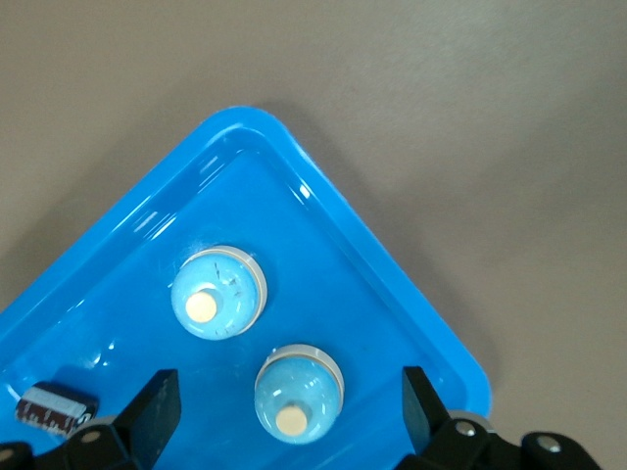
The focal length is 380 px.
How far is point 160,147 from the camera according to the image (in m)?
0.27

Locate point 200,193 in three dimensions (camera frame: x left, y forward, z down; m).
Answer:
(0.082, 0.271, -0.031)

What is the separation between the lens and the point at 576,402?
266 mm

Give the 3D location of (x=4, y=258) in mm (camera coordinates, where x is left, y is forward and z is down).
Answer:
(246, 297, 17)

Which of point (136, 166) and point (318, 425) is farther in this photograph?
point (136, 166)

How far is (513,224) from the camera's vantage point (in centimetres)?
25.5

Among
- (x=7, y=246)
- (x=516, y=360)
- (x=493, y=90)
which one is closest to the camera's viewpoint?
(x=493, y=90)

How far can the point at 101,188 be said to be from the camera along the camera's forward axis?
28.1cm

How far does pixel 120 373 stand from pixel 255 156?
201 mm

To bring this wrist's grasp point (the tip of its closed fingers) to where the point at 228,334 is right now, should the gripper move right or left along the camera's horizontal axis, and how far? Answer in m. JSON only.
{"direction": "left", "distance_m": 0.047}

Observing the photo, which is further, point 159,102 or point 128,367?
point 128,367

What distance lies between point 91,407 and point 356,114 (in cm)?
29.4

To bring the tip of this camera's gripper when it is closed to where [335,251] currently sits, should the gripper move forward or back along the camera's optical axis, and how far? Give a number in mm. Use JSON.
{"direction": "forward", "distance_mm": 103}

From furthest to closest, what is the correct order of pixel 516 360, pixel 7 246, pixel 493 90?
pixel 7 246
pixel 516 360
pixel 493 90

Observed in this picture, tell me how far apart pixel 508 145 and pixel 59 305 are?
1.108 ft

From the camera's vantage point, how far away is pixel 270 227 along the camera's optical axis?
0.27m

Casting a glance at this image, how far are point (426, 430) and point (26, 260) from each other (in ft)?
1.05

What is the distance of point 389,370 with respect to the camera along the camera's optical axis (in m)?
0.27

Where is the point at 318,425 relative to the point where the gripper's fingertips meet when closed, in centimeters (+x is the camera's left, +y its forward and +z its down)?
(-1.3, 8.5, 6.5)

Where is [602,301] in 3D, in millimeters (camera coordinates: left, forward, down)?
(-195, 255, 44)

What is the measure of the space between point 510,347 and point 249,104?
25.1 centimetres

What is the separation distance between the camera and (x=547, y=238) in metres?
0.25

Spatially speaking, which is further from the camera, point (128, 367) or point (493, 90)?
point (128, 367)

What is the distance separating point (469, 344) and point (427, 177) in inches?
4.80

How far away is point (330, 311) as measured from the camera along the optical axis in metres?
0.27

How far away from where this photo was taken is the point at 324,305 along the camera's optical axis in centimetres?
27.3

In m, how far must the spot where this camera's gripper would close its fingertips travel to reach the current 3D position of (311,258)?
0.12
